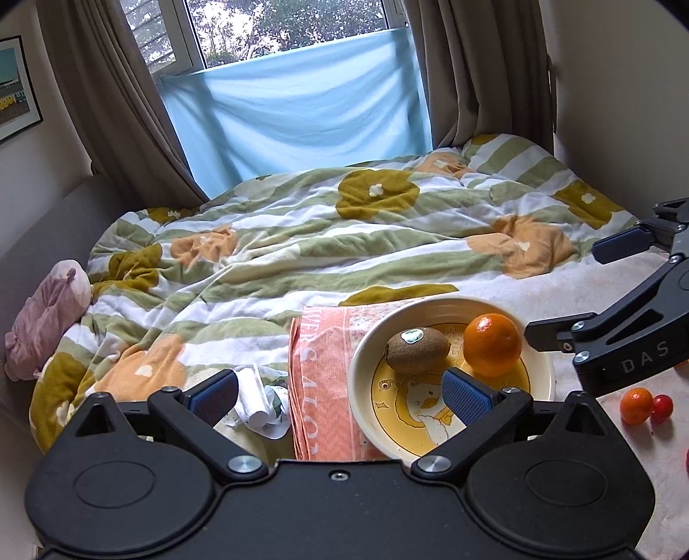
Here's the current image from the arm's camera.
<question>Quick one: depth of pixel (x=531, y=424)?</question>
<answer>The distance between the lens and pixel (x=531, y=424) is 8.5 cm.</answer>
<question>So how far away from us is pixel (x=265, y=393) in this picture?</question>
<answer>Looking through the camera, pixel (x=265, y=393) is about 54.9 cm away.</answer>
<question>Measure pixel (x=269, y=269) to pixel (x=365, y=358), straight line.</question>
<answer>In the real scene, pixel (x=269, y=269) and pixel (x=365, y=358) are separated by 56.2 cm, point to point.</answer>
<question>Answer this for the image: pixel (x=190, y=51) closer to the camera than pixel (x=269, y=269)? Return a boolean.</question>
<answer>False</answer>
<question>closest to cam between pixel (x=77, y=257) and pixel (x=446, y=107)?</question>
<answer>Pixel (x=77, y=257) and pixel (x=446, y=107) differ in depth, and the closer of them is pixel (x=77, y=257).</answer>
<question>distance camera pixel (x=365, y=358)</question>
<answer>The distance between the lens and pixel (x=365, y=358) is 32.0 cm.</answer>
